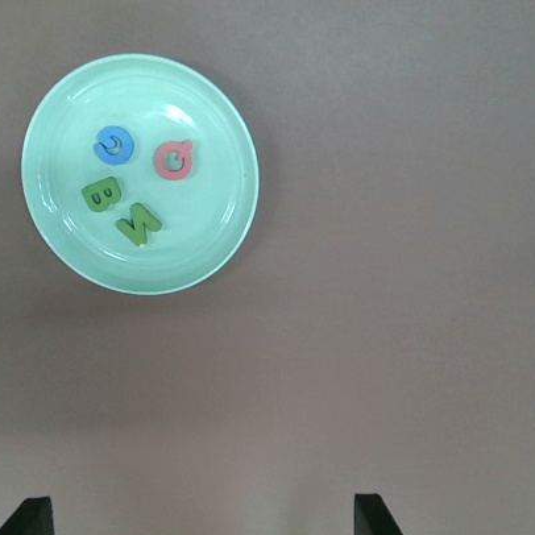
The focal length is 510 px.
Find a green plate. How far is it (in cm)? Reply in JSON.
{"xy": [162, 237], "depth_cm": 47.0}
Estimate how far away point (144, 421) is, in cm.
55.0
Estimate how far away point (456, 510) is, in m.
0.61
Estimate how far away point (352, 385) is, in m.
0.54
